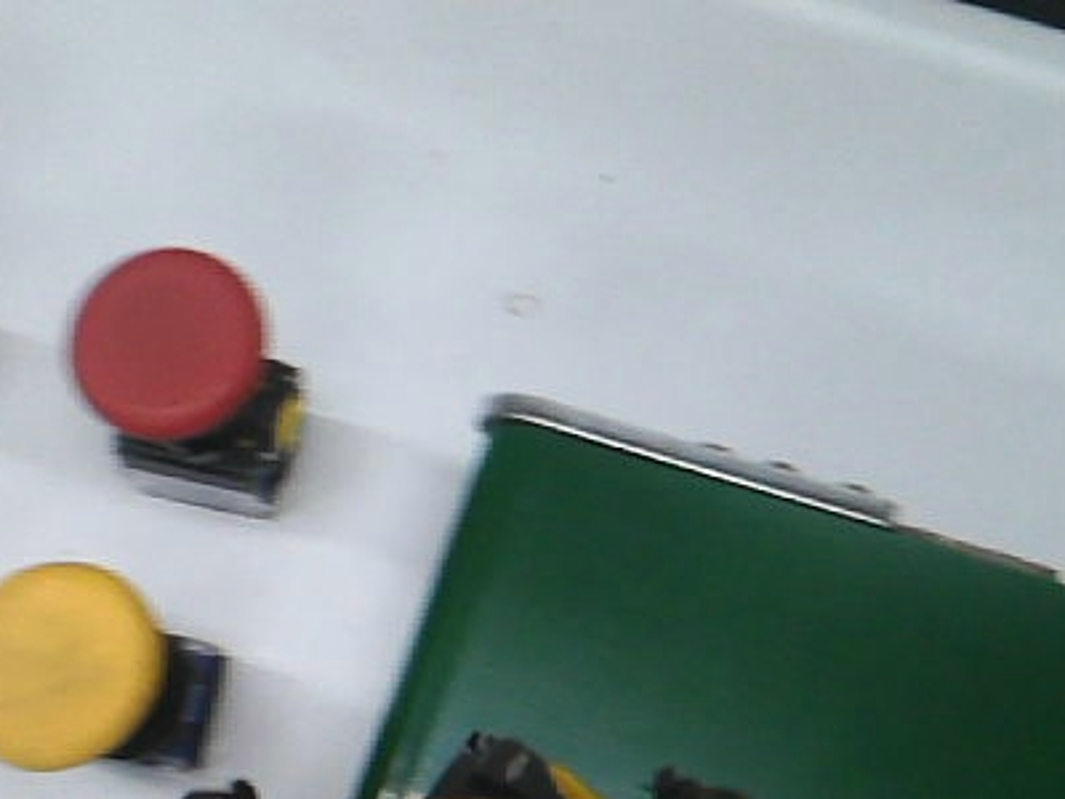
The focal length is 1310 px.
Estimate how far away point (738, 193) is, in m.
0.338
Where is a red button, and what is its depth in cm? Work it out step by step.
Location: (169, 339)
Edge pixels: (102, 412), (237, 277)
Span in the image = sqrt((237 - 102)**2 + (412 - 277)**2) = 191 px
Physical span ~ 3.7 cm
Depth = focal length * physical span / span in the image = 1310 * 3.7 / 191 = 25.4 cm
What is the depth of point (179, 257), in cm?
25.3
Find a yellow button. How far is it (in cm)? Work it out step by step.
Location: (62, 651)
Edge pixels: (58, 565), (58, 768)
Span in the image = 768 - 565 = 203 px
Physical span ~ 3.6 cm
Depth = focal length * physical span / span in the image = 1310 * 3.6 / 203 = 23.2 cm
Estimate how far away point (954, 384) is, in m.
0.328
